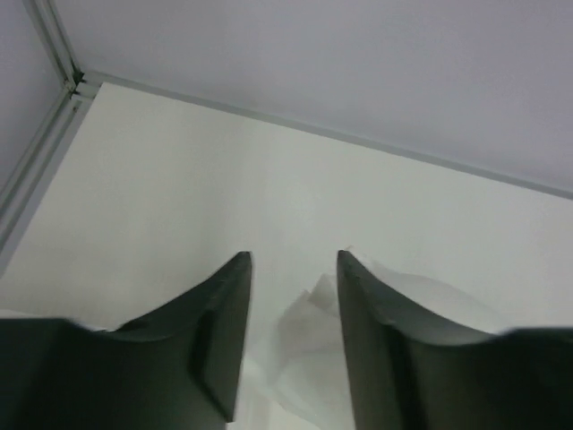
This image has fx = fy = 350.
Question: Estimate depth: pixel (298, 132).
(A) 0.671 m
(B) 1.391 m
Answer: A

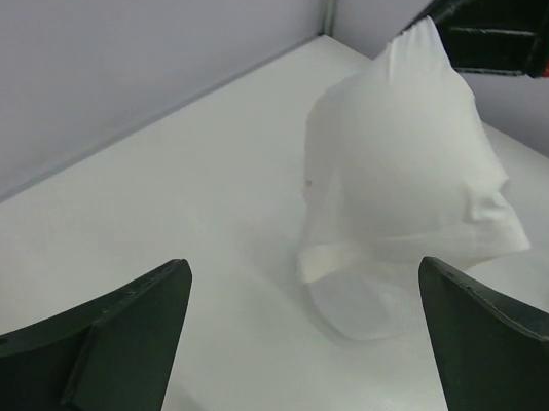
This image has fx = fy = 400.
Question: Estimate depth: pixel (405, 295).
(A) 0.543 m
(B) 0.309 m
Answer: A

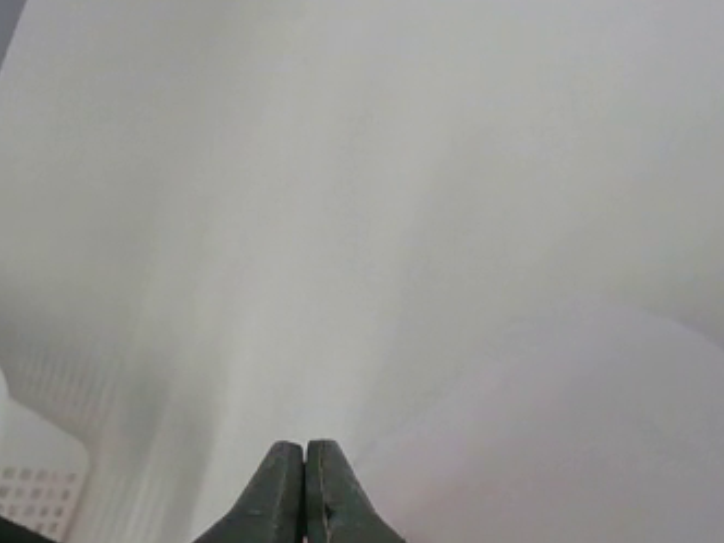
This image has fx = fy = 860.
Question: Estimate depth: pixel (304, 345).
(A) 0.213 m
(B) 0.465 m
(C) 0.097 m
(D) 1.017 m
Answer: B

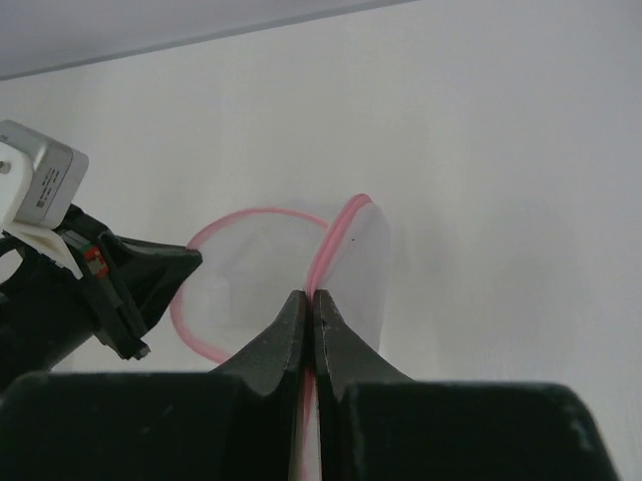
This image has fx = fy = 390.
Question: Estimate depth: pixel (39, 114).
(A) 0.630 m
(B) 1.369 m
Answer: A

